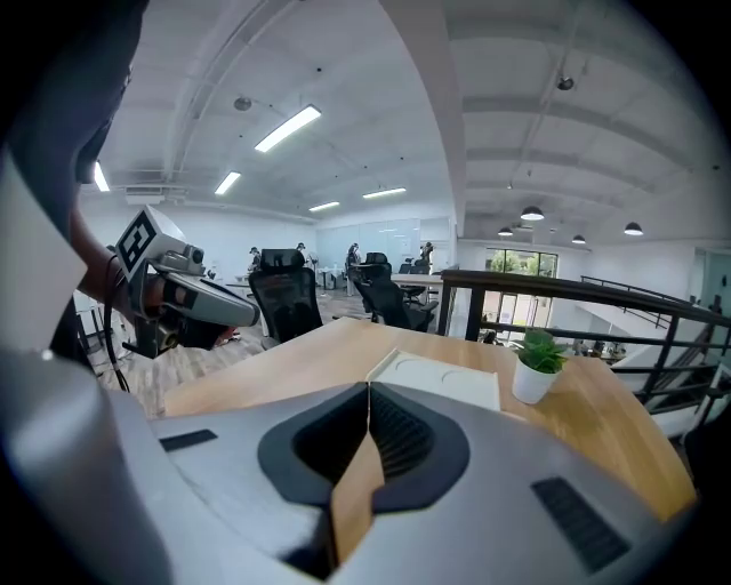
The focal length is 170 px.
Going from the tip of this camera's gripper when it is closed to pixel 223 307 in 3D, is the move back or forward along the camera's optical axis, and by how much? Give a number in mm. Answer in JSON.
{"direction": "forward", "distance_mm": 35}

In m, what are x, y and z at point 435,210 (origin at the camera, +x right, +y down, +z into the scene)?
(2.037, -2.560, 4.536)

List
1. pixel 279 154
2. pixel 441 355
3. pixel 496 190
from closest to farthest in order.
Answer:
pixel 441 355
pixel 279 154
pixel 496 190

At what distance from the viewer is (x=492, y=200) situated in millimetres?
4236

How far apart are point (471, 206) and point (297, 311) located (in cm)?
630.6

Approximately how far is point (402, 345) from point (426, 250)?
15.083ft

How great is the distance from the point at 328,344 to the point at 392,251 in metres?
4.940

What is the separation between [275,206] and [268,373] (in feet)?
20.686

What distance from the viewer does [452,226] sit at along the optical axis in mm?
4446

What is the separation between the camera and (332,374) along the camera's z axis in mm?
450

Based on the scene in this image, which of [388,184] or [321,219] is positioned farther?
[321,219]

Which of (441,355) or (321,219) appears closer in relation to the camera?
(441,355)

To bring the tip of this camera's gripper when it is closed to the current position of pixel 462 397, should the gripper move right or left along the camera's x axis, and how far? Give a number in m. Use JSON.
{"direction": "right", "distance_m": 0.179}

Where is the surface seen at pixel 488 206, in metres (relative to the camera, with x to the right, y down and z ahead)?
(4.074, -3.068, 4.644)

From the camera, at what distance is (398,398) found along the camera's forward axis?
81 millimetres

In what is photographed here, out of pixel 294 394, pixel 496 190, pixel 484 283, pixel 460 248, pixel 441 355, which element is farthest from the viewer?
pixel 460 248

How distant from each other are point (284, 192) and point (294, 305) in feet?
17.905

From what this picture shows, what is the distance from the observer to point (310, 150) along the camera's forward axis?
9.825 ft

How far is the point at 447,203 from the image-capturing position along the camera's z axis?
4.432 meters

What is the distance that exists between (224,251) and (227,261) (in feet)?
0.946

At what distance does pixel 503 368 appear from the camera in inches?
16.52

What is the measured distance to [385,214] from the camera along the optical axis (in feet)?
16.838

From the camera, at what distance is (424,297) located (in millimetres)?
3717

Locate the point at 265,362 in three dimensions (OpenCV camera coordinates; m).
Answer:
(-0.318, 0.205, 0.480)

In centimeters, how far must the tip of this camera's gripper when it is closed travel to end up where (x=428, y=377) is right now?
28.1

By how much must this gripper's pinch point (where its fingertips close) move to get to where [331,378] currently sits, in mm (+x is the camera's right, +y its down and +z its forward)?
(-85, 163, 325)

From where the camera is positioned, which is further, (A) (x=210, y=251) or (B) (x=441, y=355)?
(A) (x=210, y=251)
